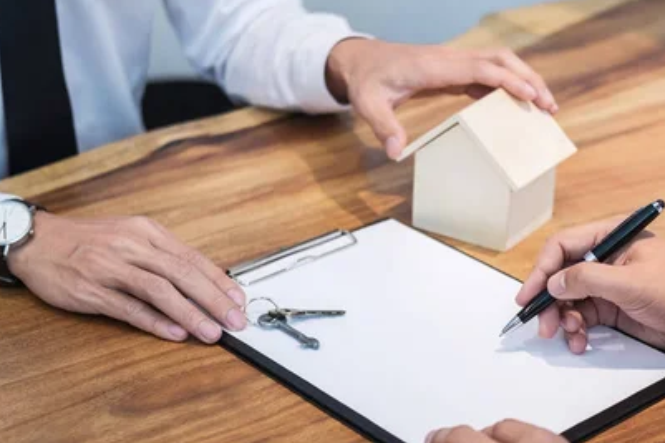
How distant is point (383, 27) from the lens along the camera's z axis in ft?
8.39

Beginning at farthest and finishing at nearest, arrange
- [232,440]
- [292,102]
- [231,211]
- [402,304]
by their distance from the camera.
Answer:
[292,102], [231,211], [402,304], [232,440]

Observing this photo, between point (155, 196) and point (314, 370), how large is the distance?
15.8 inches

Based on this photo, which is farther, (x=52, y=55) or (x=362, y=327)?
(x=52, y=55)

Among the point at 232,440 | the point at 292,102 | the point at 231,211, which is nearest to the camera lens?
the point at 232,440

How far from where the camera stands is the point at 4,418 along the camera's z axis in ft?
2.93

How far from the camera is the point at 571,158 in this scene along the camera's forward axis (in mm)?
1315

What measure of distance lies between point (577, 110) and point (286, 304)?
23.2 inches

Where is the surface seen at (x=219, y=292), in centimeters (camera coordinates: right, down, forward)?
(-10, 7, 101)

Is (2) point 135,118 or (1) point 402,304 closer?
(1) point 402,304

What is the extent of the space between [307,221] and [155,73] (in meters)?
1.58

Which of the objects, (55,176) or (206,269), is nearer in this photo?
(206,269)

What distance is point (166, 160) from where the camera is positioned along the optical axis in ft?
4.38

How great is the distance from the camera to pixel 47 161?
4.98 feet

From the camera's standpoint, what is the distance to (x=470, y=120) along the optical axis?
111cm

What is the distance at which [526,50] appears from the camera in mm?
1609

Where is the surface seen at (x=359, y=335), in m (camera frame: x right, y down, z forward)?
(0.02, 0.10, 0.98)

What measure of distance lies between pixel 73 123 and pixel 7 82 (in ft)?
0.43

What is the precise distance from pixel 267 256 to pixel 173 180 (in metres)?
0.24

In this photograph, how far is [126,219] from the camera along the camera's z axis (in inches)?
42.8

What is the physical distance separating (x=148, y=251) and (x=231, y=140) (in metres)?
0.37

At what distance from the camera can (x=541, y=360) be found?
3.11 ft

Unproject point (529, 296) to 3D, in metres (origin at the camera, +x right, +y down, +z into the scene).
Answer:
(0.18, 0.07, 0.99)
